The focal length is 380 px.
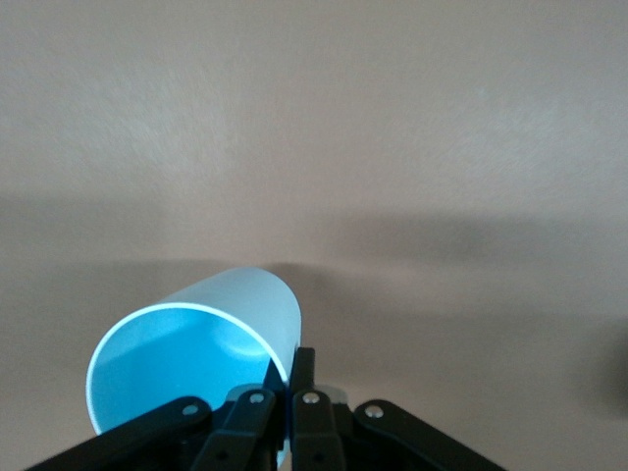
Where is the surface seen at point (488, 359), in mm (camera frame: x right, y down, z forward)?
(120, 84, 264)

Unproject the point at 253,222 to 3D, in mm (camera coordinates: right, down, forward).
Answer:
(-40, -11, 243)

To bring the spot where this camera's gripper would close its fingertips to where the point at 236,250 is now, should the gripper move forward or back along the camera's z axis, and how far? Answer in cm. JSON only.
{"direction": "forward", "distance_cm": 8.2}

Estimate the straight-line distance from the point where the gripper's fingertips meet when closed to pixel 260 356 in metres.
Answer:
0.062

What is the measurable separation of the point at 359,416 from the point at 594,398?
10.07 inches

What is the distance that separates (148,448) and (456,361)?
22.0cm

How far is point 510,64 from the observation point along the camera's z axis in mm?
233

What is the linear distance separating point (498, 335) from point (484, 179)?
0.108 meters

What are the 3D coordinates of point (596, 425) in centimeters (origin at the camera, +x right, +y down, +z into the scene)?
(20.4, 13.6, 27.6)

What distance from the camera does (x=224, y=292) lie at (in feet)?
0.501

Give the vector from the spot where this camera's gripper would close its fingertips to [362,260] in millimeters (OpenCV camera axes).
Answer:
(40, -49, 85)

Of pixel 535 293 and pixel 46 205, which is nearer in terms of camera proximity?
pixel 46 205

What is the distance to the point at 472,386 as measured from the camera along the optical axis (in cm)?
26.7

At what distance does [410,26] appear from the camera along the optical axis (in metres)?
0.227

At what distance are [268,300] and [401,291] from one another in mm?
116

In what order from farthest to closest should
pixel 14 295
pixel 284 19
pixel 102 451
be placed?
pixel 14 295, pixel 284 19, pixel 102 451

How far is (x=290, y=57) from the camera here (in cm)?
22.8

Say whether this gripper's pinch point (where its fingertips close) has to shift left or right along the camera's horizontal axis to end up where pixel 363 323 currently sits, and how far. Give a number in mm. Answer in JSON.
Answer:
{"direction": "right", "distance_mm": 42}

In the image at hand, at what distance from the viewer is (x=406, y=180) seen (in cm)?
24.2

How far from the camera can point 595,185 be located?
0.810ft

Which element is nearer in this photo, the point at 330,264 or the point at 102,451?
the point at 102,451

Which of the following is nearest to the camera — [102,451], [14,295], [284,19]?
[102,451]

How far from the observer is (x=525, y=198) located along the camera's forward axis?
247mm

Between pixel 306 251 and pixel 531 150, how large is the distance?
158 millimetres

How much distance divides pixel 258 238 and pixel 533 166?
0.183 meters

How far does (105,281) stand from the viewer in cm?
24.6

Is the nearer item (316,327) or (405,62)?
(405,62)
